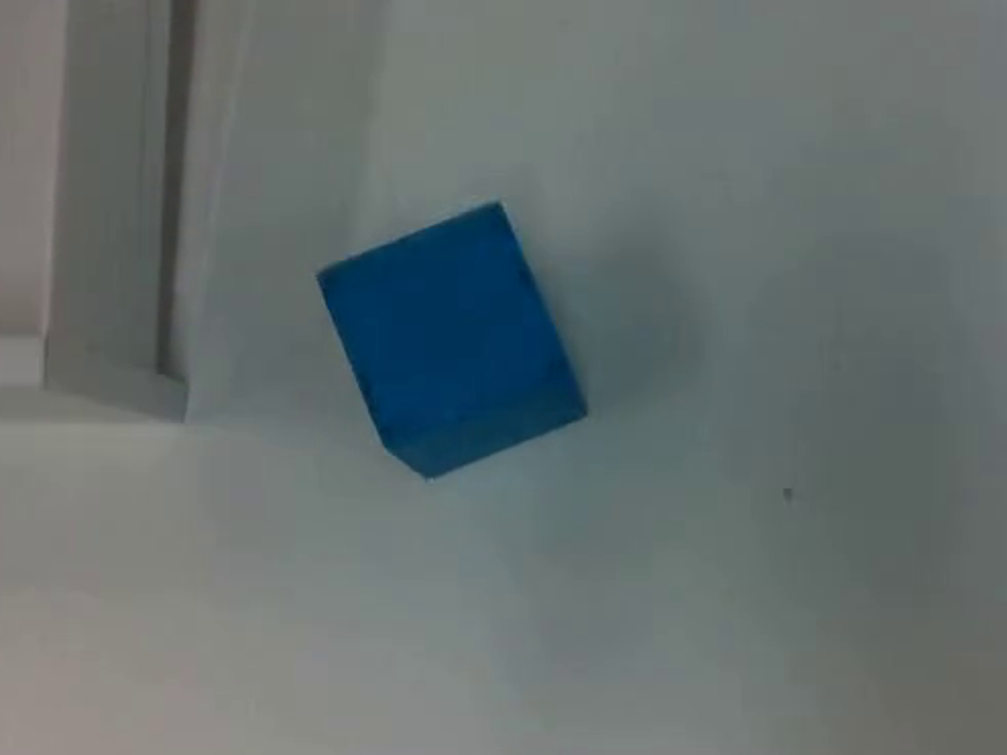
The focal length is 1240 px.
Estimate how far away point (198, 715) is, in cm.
34.1
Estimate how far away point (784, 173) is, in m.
0.357
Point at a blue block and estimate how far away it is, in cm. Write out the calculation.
Pixel: (454, 355)
Endpoints: (409, 237), (494, 450)
Apparent size = √((494 − 409)² + (450 − 237)²) = 229 px
Real size ≈ 6.0 cm
Depth = focal length × real size / apparent size = 1240 × 6.0 / 229 = 32.5 cm
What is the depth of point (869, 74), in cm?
36.1
